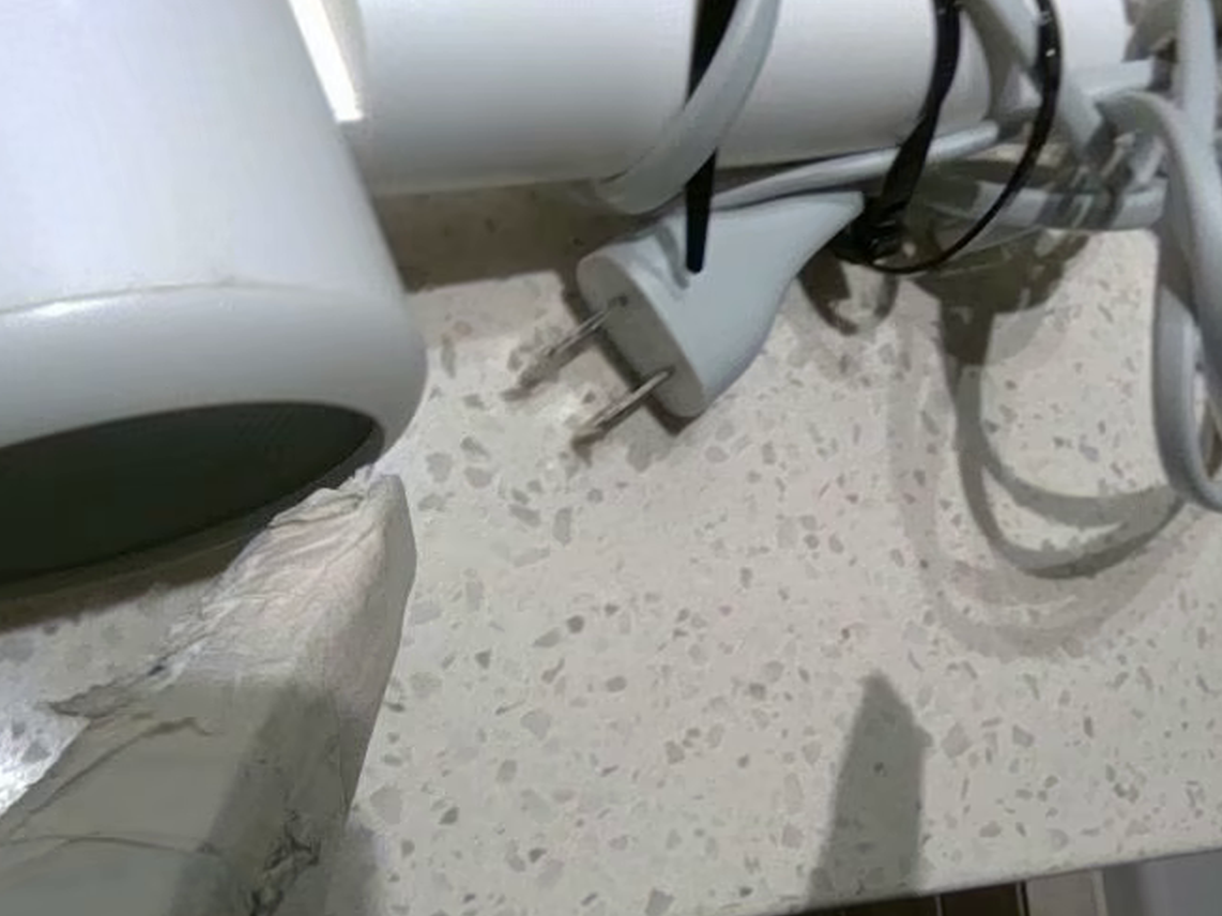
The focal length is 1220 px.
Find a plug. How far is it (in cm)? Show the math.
Pixel: (678, 321)
Opposite edges: (625, 241), (759, 351)
Span in the image = √((759 − 625)² + (351 − 241)²) = 173 px
Physical span ≈ 2.7 cm
Distance from the camera = focal length × physical span ÷ span in the image = 1220 × 2.7 ÷ 173 = 19.0 cm
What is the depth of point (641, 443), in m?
0.201
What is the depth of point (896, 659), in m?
0.219
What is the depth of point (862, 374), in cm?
23.0
